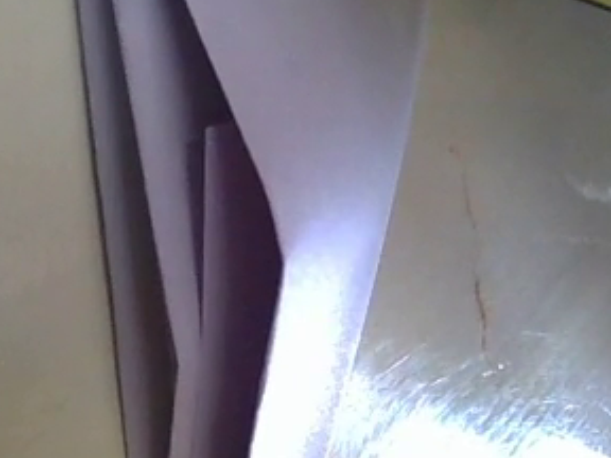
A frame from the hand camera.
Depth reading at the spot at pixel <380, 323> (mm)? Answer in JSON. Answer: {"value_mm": 108}
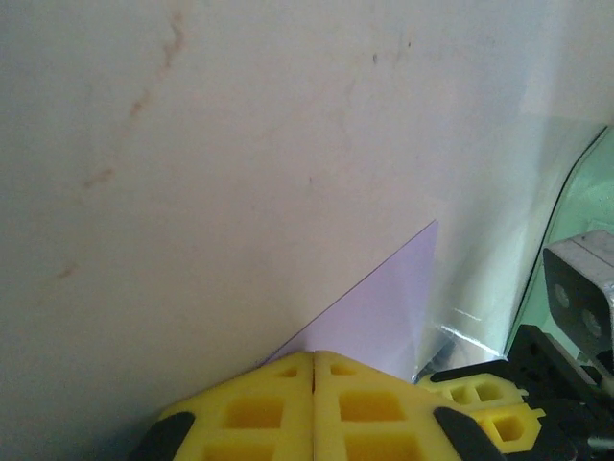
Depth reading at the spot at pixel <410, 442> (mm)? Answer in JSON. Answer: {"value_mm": 58}
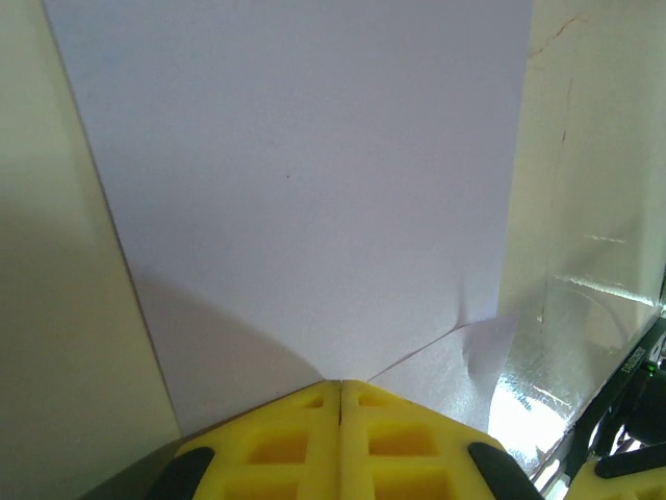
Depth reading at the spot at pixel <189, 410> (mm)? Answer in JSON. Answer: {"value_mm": 70}
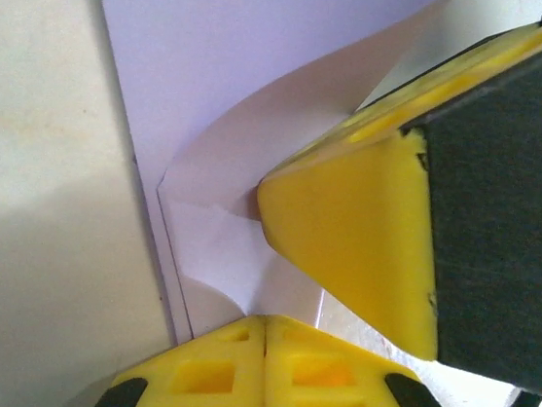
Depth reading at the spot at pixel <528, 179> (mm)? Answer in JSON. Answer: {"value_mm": 48}
